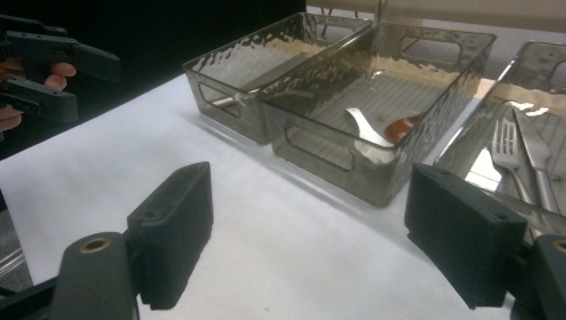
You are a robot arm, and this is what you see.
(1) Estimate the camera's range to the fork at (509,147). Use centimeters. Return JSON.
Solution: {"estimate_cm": 31.1}
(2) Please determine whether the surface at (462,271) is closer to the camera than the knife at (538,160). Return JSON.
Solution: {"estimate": true}
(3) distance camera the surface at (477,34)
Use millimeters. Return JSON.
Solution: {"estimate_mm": 359}
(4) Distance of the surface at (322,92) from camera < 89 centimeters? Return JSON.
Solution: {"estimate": true}
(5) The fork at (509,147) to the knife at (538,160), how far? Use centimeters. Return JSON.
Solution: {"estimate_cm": 2.8}
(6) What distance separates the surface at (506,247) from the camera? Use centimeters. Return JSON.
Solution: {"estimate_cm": 6.5}
